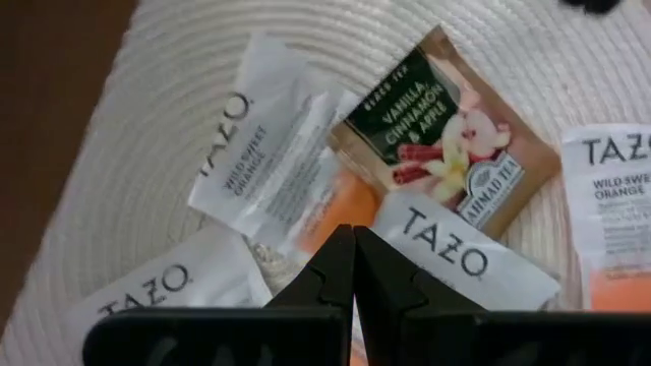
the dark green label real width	4.1cm.
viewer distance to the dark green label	12.5cm.
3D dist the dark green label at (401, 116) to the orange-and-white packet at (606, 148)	8.8cm.
